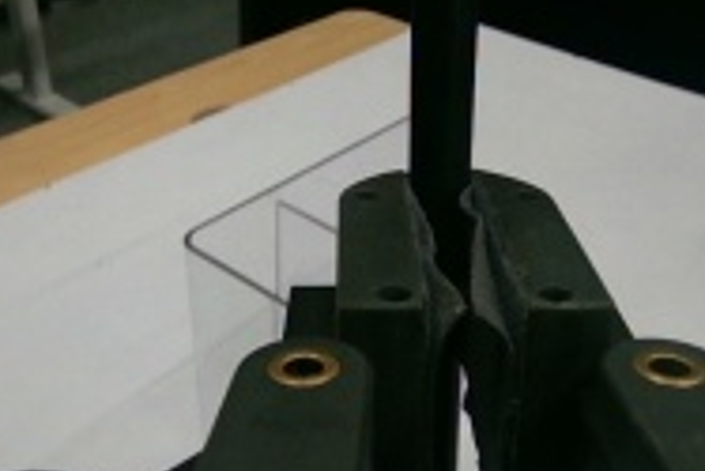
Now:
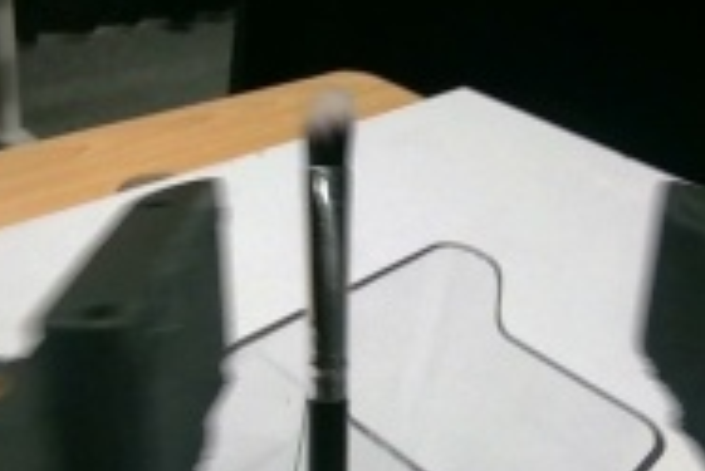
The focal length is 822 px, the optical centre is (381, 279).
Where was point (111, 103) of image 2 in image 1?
[130, 60]
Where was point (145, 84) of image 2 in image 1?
[158, 39]
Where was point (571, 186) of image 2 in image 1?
[533, 83]
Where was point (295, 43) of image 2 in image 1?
out of view
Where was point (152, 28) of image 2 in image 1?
out of view
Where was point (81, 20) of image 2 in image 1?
out of view
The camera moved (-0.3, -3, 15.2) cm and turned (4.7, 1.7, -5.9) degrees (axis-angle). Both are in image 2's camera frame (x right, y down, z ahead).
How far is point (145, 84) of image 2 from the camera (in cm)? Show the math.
Same point in image 1: (158, 39)
Lens distortion: small
With the camera's turn undone = (158, 39) rotated by (-4.7, -1.7, 5.9) degrees = (159, 87)
Disparity in x = 159 - 145 = 14 px
Pixels from centre = 159 - 381 = -222 px
Depth = (focal length * move right - pixels from centre * move ahead) / disparity = (822 * (-0.3) - (-222) * 15.2) / 14 = (-246.6 - (-3374.4)) / 14 = 3127.8 / 14 = 223.4 cm
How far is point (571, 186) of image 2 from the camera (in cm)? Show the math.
Same point in image 1: (533, 83)
Lens distortion: small
With the camera's turn undone = (533, 83) rotated by (-4.7, -1.7, 5.9) degrees = (521, 169)
Disparity in x = 521 - 571 = -50 px
Pixels from centre = 521 - 381 = 140 px
Depth = (focal length * move right - pixels from centre * move ahead) / disparity = (822 * (-0.3) - 140 * 15.2) / (-50) = (-246.6 - 2128) / (-50) = -2374.6 / (-50) = 47.5 cm
